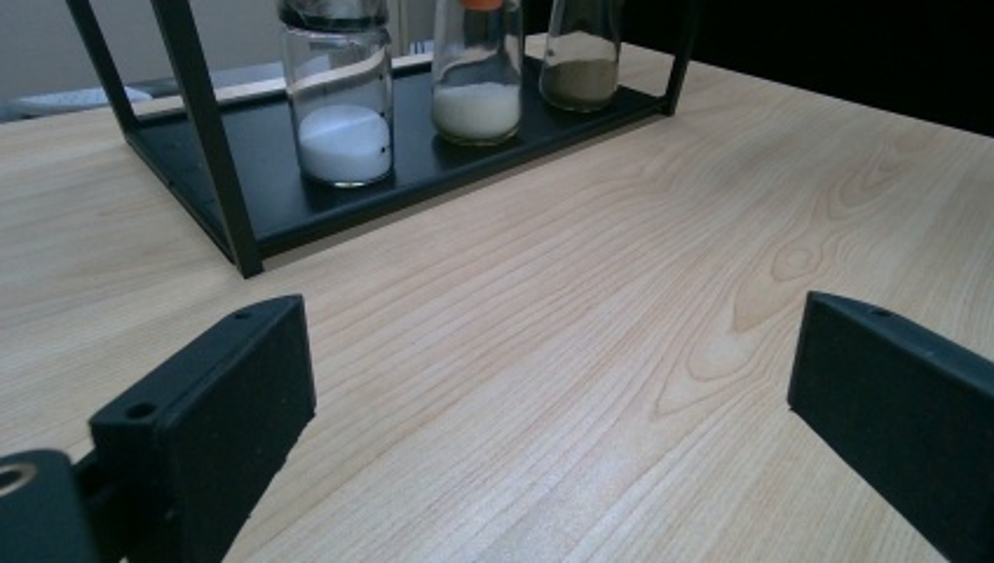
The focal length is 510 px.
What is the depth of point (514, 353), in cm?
21.7
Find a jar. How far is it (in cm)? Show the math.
Position in the image: (477, 24)
Edge pixels: (432, 72), (519, 72)
Apparent span = 519 − 432 = 87 px
Actual span ≈ 6.1 cm
Depth = focal length × actual span ÷ apparent span = 510 × 6.1 ÷ 87 = 35.8 cm
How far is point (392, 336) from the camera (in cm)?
22.0
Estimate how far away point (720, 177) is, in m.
0.384
